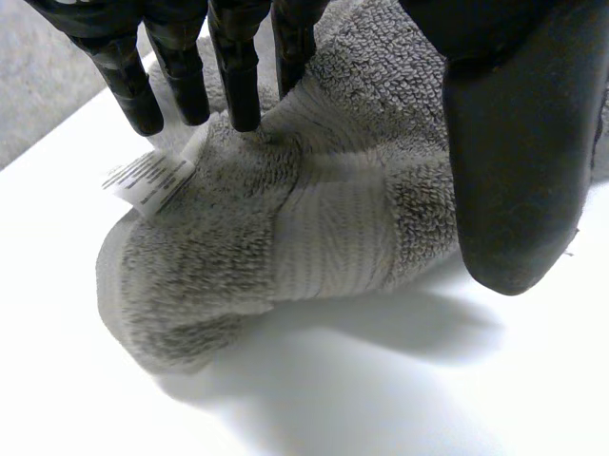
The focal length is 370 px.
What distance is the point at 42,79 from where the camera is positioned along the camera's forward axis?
553 millimetres

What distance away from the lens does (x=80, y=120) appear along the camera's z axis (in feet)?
1.835

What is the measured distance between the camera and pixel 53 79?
0.564 meters

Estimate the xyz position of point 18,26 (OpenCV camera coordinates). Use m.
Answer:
(-0.404, -0.290, 0.523)

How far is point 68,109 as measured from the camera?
0.585 m

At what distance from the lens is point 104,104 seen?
0.568 metres

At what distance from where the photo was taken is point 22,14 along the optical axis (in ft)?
1.723

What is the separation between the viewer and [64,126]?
1.843 ft

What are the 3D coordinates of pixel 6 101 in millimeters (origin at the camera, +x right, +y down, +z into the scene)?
(-422, -184, 522)

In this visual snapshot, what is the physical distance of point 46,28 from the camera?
0.550 m
